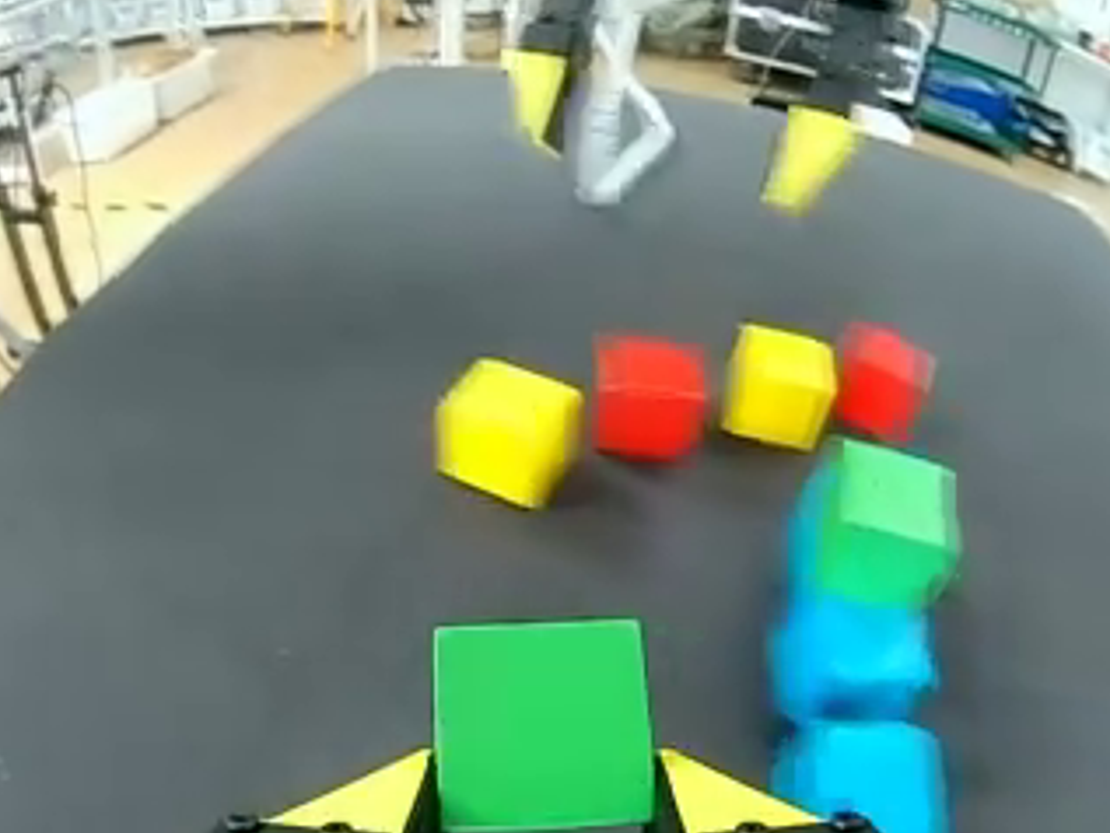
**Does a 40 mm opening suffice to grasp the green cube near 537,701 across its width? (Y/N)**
Y

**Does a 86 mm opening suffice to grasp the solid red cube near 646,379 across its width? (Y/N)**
Y

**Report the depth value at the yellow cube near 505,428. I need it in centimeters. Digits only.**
22.0

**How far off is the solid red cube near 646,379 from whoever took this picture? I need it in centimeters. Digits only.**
24.2

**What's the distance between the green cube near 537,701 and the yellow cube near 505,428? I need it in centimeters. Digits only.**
13.1

